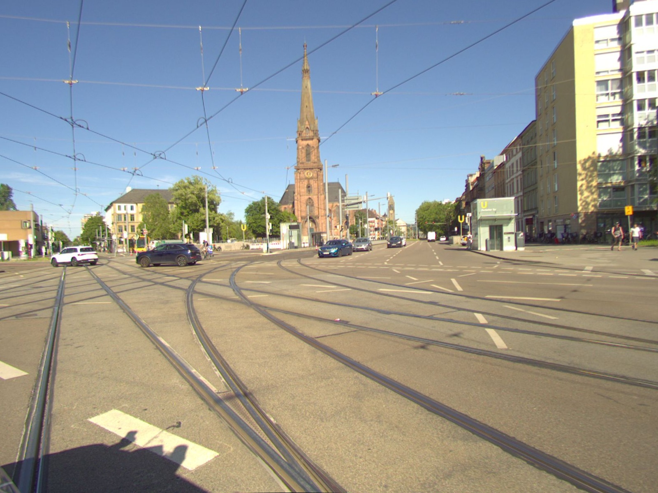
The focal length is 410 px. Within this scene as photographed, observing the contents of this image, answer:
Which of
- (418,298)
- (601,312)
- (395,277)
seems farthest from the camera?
(395,277)

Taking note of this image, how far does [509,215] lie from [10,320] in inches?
1350

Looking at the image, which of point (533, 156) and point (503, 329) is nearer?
point (503, 329)

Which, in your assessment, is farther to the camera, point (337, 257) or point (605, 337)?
point (337, 257)

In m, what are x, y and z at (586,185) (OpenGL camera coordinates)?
(26.82, 6.21, -45.27)

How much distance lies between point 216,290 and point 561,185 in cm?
4828

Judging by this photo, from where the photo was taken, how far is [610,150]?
1766 inches

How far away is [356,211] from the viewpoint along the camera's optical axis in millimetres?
47292

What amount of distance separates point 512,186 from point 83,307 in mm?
77997

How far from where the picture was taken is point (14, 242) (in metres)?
62.2

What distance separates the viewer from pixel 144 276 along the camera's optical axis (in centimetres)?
2146

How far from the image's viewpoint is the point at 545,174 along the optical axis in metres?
56.3

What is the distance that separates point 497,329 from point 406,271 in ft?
40.5

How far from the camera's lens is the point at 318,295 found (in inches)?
476

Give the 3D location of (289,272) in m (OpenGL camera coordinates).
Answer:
(-2.18, -1.35, -22.09)

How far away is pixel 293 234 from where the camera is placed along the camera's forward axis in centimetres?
6636

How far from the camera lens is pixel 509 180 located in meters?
79.1

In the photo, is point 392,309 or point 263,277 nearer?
point 392,309

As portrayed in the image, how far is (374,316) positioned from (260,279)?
10.2 m

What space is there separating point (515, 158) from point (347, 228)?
1572 inches

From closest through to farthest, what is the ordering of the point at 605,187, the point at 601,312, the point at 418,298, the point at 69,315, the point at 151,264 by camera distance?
the point at 601,312 < the point at 69,315 < the point at 418,298 < the point at 151,264 < the point at 605,187

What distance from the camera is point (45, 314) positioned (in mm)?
9638

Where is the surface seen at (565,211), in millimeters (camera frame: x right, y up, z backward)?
(26894, 3884, -49299)
